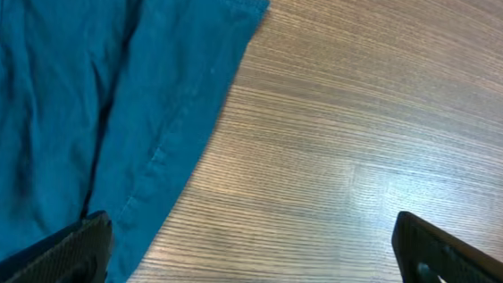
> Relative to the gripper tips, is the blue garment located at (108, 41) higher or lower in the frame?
In the frame, the blue garment located at (108, 41) appears higher than the gripper tips.
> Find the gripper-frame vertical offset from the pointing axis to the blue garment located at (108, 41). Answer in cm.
Shift 3.9 cm up.
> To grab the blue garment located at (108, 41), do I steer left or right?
It's left for the blue garment located at (108, 41).
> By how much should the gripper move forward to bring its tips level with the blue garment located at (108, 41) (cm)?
Approx. 11.0 cm.
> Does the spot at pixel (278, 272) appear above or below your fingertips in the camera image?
The spot at pixel (278, 272) appears below the fingertips in the camera image.
